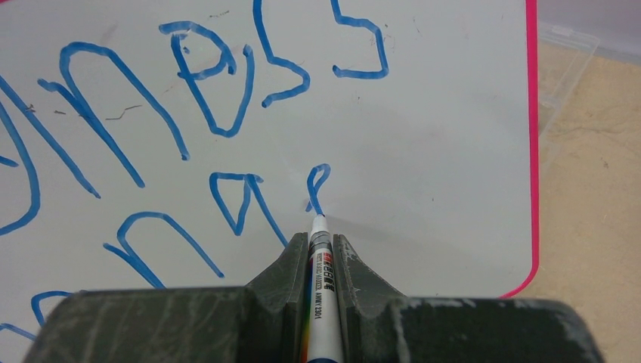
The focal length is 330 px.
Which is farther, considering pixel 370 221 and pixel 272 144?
pixel 370 221

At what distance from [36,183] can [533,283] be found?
352 mm

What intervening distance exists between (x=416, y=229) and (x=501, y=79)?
0.314ft

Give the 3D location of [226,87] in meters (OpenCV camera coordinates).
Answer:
(-0.044, -0.043, 0.144)

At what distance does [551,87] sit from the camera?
368 mm

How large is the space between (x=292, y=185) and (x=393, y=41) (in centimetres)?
8.5

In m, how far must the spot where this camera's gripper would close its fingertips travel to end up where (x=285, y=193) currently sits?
0.039

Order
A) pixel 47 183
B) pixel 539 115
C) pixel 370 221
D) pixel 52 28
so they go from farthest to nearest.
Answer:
1. pixel 539 115
2. pixel 370 221
3. pixel 47 183
4. pixel 52 28

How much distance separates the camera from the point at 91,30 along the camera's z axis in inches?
4.90

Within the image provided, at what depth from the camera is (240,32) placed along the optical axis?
0.445 feet

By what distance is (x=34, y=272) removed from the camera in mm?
164

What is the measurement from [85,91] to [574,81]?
45.3 cm

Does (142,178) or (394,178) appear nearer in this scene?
(142,178)

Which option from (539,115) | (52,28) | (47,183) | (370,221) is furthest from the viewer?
(539,115)

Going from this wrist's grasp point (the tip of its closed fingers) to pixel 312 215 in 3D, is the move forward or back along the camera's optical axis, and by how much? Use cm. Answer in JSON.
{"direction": "forward", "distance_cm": 3.6}

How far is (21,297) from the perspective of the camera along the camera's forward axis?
0.554ft

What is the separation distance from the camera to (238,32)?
13.5 cm

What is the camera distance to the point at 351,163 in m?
0.174

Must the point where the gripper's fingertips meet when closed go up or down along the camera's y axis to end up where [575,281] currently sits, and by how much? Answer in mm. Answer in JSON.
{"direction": "down", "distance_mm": 56}

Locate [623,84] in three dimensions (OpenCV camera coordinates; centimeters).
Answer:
(32.5, -11.2, 35.6)

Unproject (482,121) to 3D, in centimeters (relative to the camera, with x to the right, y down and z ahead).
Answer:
(8.5, -3.5, 17.7)

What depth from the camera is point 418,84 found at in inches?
6.34

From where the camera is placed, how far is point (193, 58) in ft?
0.446

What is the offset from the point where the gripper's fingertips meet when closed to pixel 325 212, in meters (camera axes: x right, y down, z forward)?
(0.001, -0.011, 0.036)

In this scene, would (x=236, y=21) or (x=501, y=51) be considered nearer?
(x=236, y=21)

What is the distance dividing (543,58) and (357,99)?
0.355 m

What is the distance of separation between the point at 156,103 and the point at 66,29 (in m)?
0.039
